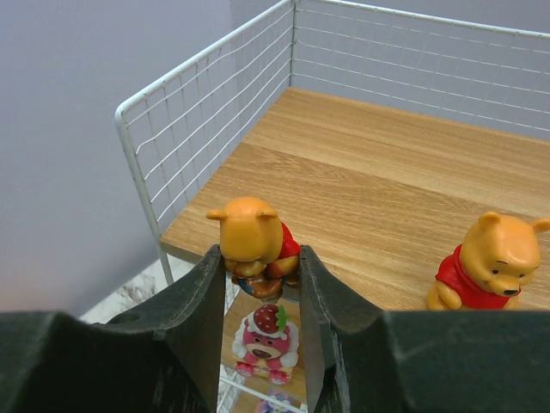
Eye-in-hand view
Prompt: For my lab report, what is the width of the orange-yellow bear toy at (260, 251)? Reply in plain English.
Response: My estimate is 2.7 centimeters.

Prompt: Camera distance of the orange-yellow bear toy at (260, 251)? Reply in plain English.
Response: About 11.4 centimeters from the camera.

